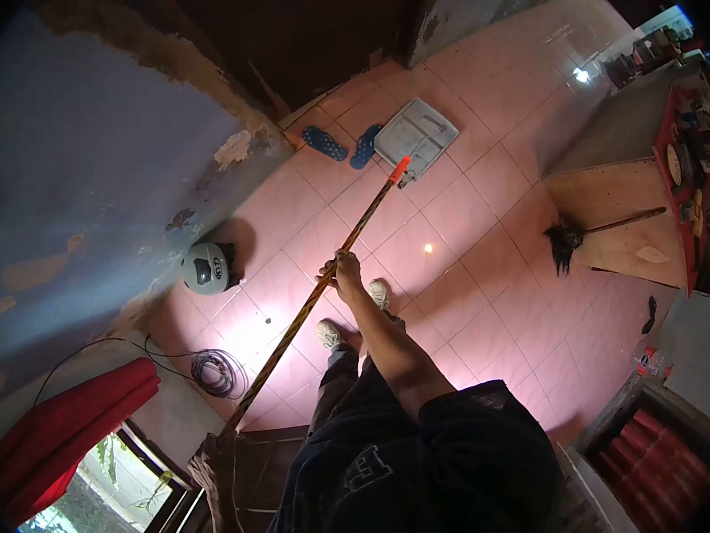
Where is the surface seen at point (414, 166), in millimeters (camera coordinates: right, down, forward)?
(273, -453, 1165)

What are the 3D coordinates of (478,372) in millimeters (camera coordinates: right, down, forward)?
(664, 561, 1283)

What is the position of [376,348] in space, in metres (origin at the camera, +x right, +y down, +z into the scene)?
(0.039, 0.143, 0.467)

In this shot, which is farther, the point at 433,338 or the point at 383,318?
the point at 433,338

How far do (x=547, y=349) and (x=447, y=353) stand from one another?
26.77 inches

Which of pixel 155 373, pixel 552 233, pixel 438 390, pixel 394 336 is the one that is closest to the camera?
pixel 438 390

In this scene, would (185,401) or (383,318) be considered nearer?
(383,318)

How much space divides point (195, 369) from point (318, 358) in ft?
2.449

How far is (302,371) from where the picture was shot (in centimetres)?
133.8

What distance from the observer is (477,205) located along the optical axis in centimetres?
120.4

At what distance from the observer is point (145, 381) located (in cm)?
97.9

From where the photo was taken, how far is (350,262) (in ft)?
2.038

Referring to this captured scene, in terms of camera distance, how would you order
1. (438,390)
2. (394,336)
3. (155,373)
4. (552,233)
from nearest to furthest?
(438,390) < (394,336) < (155,373) < (552,233)

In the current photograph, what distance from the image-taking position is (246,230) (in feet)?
4.021

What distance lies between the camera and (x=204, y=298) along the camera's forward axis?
4.194 feet

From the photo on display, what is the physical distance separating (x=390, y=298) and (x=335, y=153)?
71.6 cm

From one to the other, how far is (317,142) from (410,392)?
1.136m

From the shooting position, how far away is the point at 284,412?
4.411ft

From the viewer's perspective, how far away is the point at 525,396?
4.407 feet

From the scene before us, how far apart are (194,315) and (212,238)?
0.442 meters

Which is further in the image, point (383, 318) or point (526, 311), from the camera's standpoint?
point (526, 311)

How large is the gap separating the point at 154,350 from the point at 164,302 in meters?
0.298

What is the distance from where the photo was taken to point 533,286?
1261 millimetres
